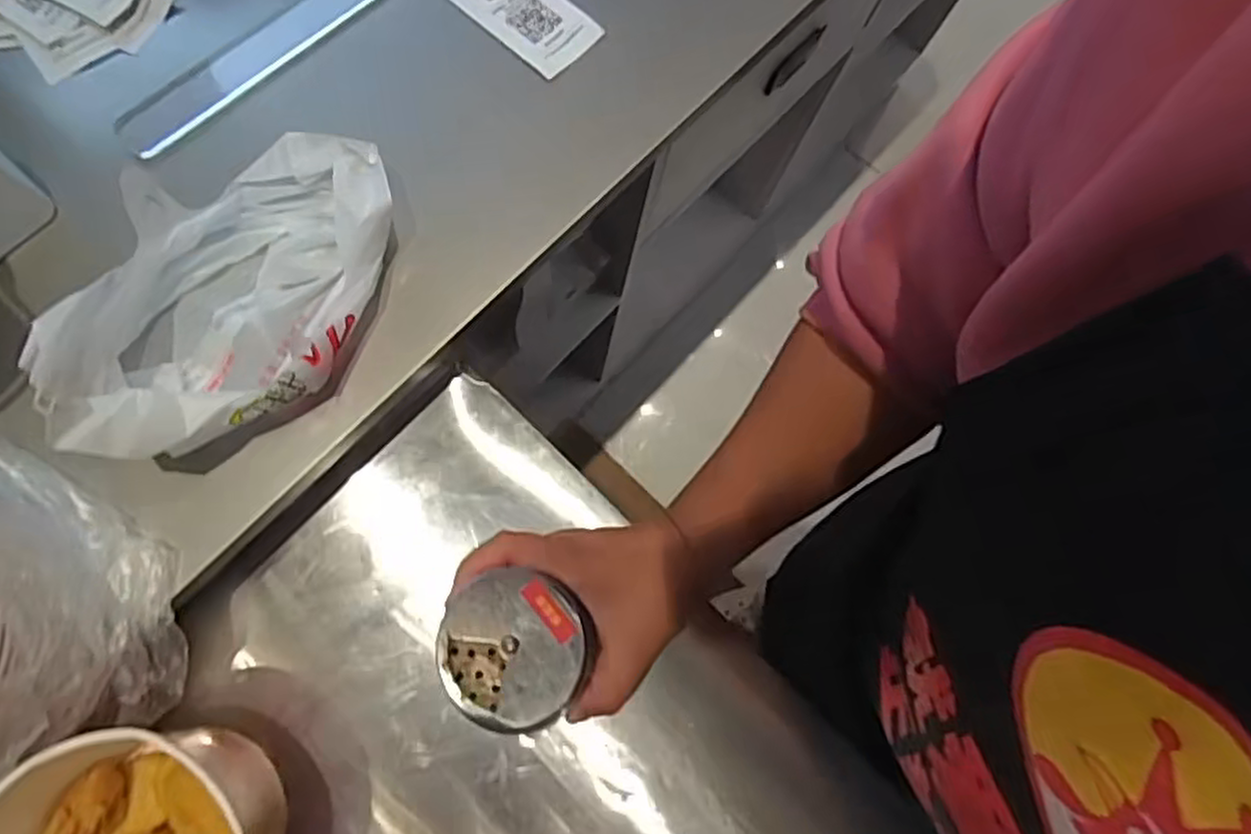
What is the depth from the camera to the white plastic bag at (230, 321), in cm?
39.8
